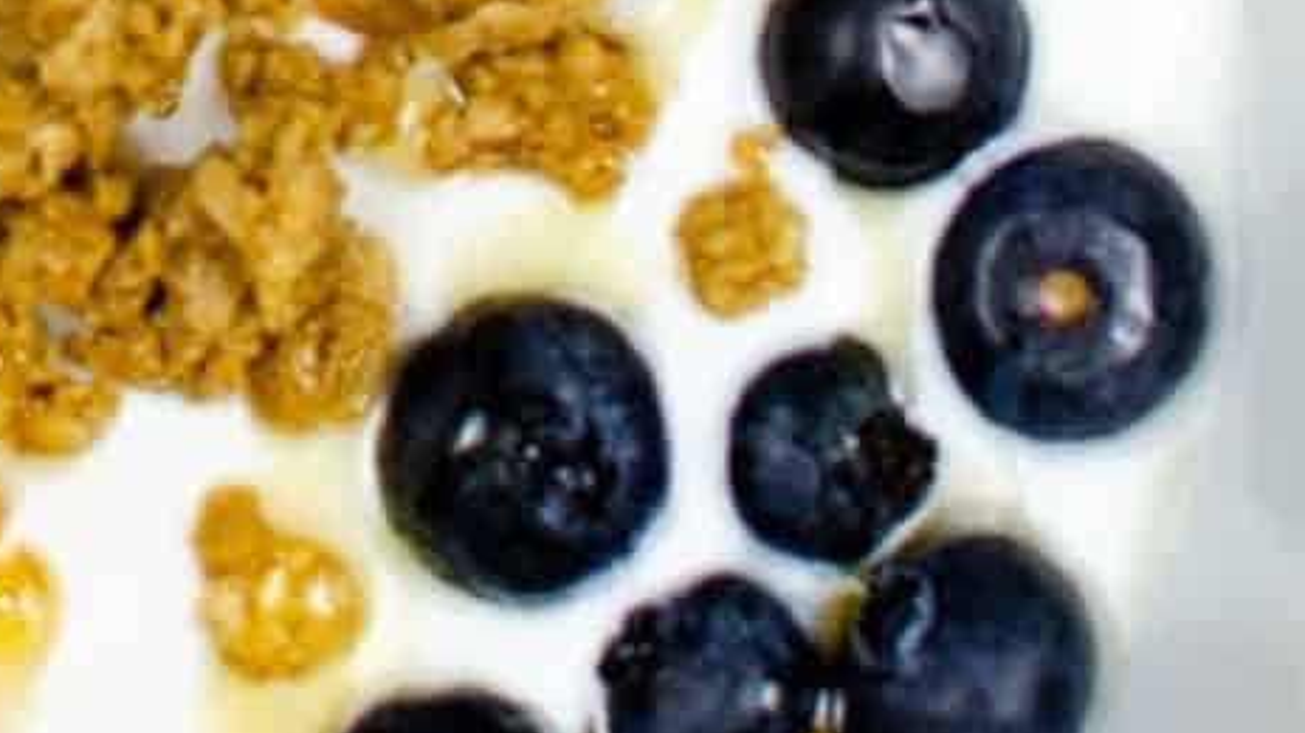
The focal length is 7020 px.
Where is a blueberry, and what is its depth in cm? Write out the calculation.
Position in the image: (1075, 291)
Endpoints: (1033, 438), (1111, 148)
Size in the image = sqrt((1111 - 1033)**2 + (438 - 148)**2) = 300 px
Physical size ~ 1.7 cm
Depth = focal length * physical size / size in the image = 7020 * 1.7 / 300 = 39.8 cm
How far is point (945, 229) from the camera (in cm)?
40.3
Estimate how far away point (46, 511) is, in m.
0.41
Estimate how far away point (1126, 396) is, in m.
0.40
